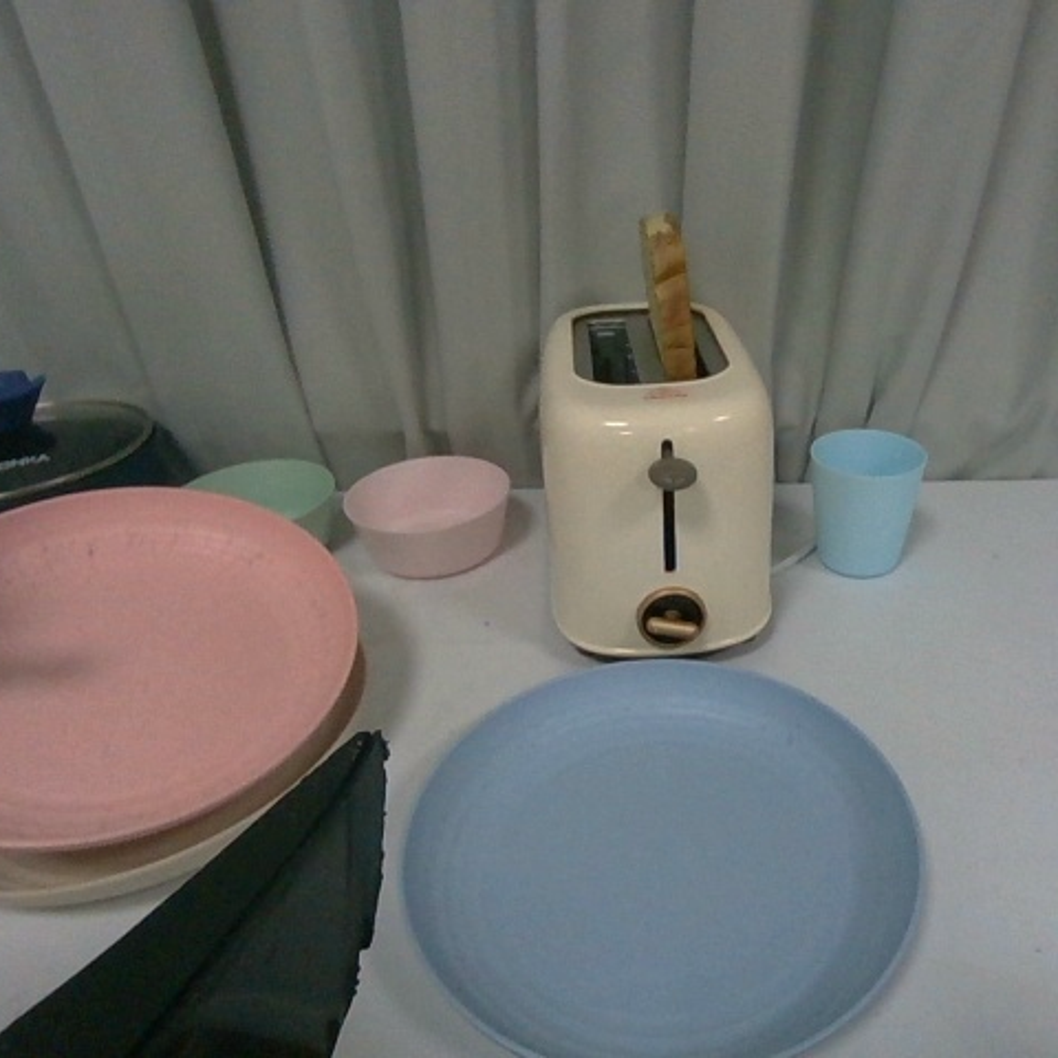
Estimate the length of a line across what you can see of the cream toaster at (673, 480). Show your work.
True size ≈ 12.4 cm
Edge pixels: (545, 480), (772, 480)
Size in pixels = 772 − 545 = 227 px
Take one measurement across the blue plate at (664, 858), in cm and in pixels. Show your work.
True size ≈ 22.0 cm
Edge pixels: (404, 859), (920, 859)
Size in pixels = 920 − 404 = 516 px
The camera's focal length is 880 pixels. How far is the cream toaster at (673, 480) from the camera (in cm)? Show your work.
Distance = focal length × true size ÷ size in pixels = 880 × 12.4 ÷ 227 = 48.1 cm
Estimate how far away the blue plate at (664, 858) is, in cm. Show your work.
Distance = focal length × true size ÷ size in pixels = 880 × 22.0 ÷ 516 = 37.5 cm
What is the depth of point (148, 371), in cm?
64.7
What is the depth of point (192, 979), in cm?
6.8
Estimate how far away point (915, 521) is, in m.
0.664
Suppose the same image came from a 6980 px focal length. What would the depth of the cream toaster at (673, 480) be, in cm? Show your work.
Distance = focal length × true size ÷ size in pixels = 6980 × 12.4 ÷ 227 = 381.3 cm
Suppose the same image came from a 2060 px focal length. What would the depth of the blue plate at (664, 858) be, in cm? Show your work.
Distance = focal length × true size ÷ size in pixels = 2060 × 22.0 ÷ 516 = 87.8 cm
